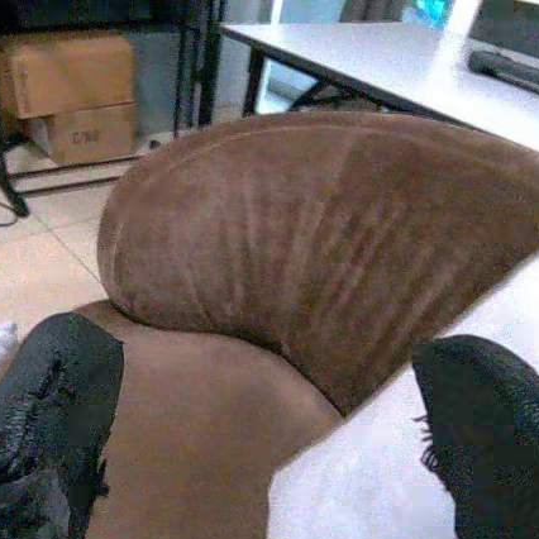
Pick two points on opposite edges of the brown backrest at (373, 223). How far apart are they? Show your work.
True size: about 38.5 cm
Edges: (312, 382), (415, 117)
Size in pixels = sqrt((415 - 312)^2 + (382 - 117)^2) = 284 px
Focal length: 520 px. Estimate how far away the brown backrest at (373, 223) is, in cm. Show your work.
Distance from the camera = focal length * true size / size in pixels = 520 * 38.5 / 284 = 70.5 cm
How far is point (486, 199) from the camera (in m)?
0.575
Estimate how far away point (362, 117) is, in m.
0.704
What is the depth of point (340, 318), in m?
0.674
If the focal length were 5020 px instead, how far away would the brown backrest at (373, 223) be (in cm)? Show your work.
Distance from the camera = focal length * true size / size in pixels = 5020 * 38.5 / 284 = 680.5 cm
